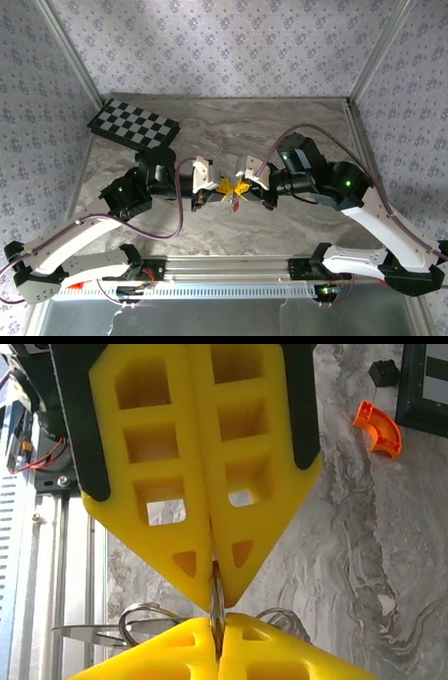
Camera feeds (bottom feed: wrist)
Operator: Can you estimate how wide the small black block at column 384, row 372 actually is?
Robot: 1.6 inches
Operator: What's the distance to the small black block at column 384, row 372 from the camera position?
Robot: 23.1 inches
